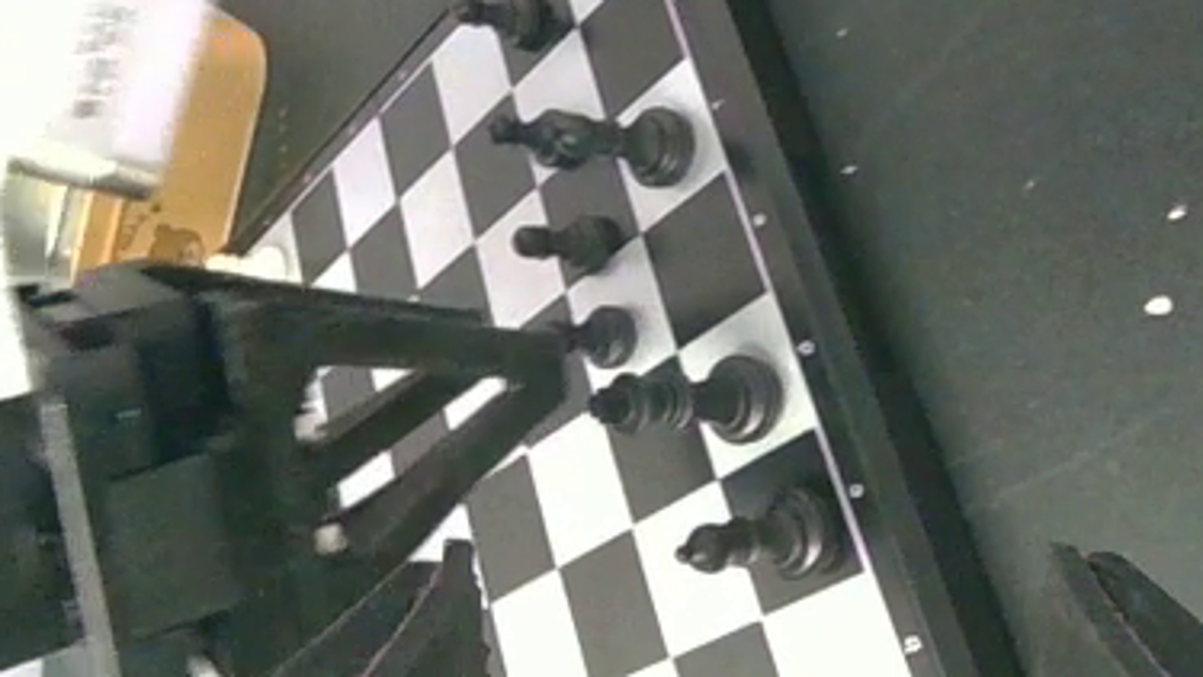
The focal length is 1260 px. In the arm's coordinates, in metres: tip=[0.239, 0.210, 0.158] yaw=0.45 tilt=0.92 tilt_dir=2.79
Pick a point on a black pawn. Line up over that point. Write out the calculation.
Black pawn: at (797, 537)
Spot straight below the gripper: (761, 627)
Offset right in the picture ~ -0.104 m (measured parallel to the ground, though from here the point appears right of the landing spot)
Offset up in the picture ~ -0.012 m (measured parallel to the ground, though from here the point appears above the landing spot)
Picture right, in the arm's axes = (cos(yaw), sin(yaw)) = (cos(0.45), sin(0.45)) = (0.900, 0.435)
Picture up, in the arm's axes = (-sin(yaw), cos(yaw)) = (-0.435, 0.900)
Move = offset right * picture right + offset up * picture up = -0.104 * (0.900, 0.435) + (-0.012) * (-0.435, 0.900) = (-0.088, -0.056) m
New position = tip + move = (0.239, 0.210) + (-0.088, -0.056) = (0.151, 0.154) m
Length of the move = sqrt((-0.088)**2 + (-0.056)**2) = 0.104 m
Lined up before moving (within 0.02 m)? 0.104 >= 0.02, so no
